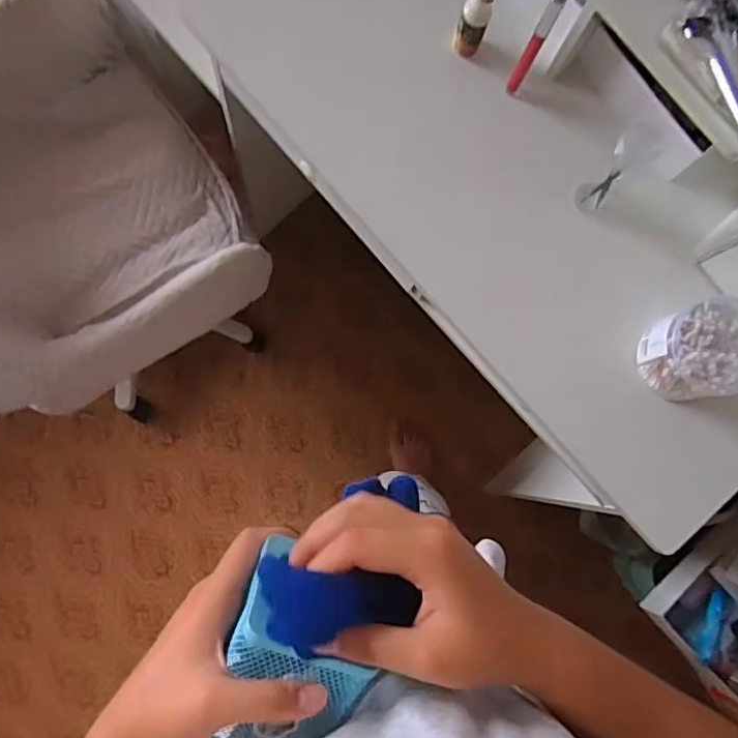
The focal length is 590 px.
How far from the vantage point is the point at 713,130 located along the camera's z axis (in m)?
0.623

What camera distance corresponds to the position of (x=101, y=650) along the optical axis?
35.7 cm

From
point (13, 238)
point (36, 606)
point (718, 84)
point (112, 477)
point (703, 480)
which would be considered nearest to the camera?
point (36, 606)

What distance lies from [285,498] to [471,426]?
98.1cm

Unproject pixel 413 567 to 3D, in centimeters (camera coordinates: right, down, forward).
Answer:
(2.0, 9.2, 26.3)

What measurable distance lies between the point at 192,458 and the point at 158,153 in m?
0.653

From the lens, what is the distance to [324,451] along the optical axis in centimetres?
139.9

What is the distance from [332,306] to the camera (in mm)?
1362

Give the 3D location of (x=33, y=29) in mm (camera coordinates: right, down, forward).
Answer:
(-477, -471, 902)

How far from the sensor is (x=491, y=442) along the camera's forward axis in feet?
4.378

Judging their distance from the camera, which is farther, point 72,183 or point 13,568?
point 72,183

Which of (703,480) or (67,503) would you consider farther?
(703,480)

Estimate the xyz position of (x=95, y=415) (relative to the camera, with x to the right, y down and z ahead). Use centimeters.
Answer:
(-61.5, 11.2, 131.4)

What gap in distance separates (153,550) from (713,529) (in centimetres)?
106.9

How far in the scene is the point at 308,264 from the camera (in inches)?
53.30

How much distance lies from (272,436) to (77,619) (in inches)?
38.49

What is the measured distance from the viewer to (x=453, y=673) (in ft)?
0.837

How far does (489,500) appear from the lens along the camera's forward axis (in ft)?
4.308

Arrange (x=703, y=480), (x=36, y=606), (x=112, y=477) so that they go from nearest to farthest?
(x=36, y=606)
(x=703, y=480)
(x=112, y=477)

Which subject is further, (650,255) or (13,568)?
(650,255)

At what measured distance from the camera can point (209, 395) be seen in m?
1.353

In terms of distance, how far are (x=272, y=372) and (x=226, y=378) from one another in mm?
111

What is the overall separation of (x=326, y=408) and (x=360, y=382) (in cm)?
10.6
